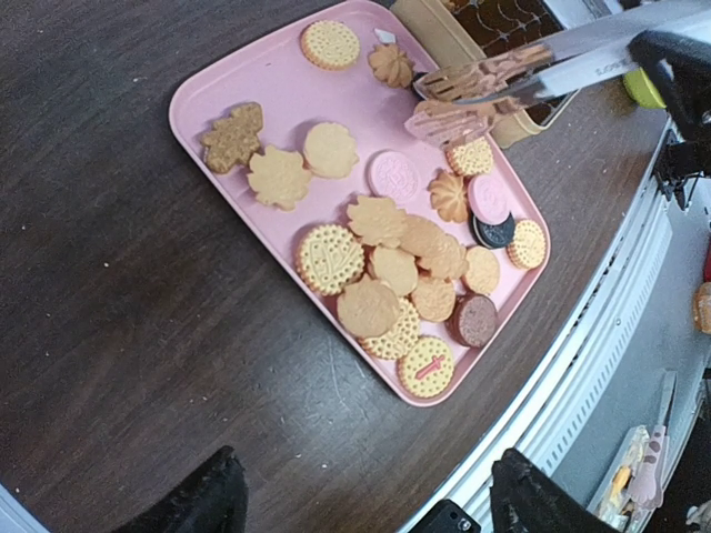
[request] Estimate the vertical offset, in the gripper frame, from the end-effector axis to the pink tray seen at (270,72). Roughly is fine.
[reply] 0.13 meters up
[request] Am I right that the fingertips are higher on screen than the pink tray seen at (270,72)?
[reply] no
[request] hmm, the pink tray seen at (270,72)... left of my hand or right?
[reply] left
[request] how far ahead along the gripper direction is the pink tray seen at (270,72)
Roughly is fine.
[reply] 0.22 meters
